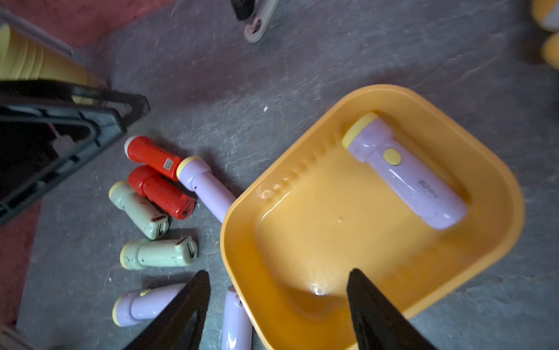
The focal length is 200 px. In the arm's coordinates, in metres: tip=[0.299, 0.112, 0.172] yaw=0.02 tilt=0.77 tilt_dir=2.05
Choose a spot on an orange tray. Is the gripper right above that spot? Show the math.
Orange tray: pixel (319, 219)
Going straight down, the gripper lands at: (329, 243)
Gap right in the image: about -0.010 m
Gap up in the image: about 0.027 m
Image right, in the arm's axes = (cos(yaw), sin(yaw)) = (cos(0.02), sin(0.02)) = (1.000, 0.020)
Image up, in the arm's axes = (-sin(yaw), cos(yaw)) = (-0.020, 1.000)
Move = gap right * image right + gap up * image up = -0.010 * (1.000, 0.020) + 0.027 * (-0.020, 1.000) = (-0.011, 0.027) m
Target = tip + move = (0.299, 0.112) + (-0.011, 0.027) = (0.288, 0.139) m
Length of the move = sqrt((-0.011)^2 + 0.027^2) = 0.029 m
Lined up (within 0.02 m)? 0.029 >= 0.02, so no
